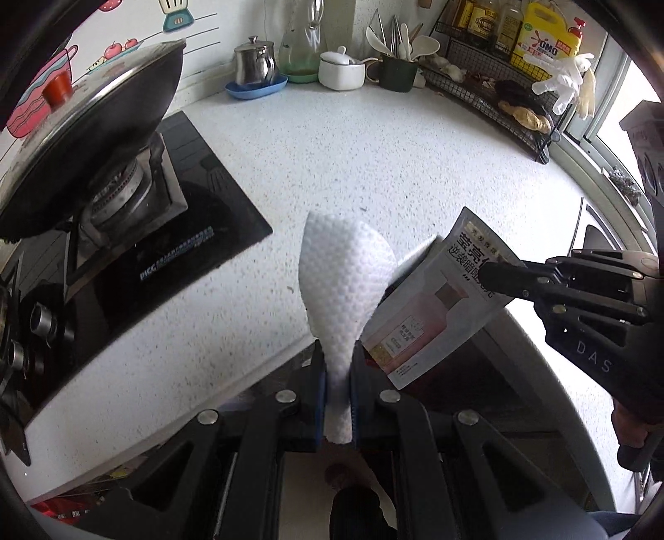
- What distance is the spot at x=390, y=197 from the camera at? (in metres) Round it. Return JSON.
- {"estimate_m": 0.27}
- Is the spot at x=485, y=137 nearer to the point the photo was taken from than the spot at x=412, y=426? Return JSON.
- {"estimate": false}
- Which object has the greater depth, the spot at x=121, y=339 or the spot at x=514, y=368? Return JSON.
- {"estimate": "spot at x=514, y=368"}
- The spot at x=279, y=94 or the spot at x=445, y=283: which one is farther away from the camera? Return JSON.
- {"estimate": "spot at x=279, y=94"}
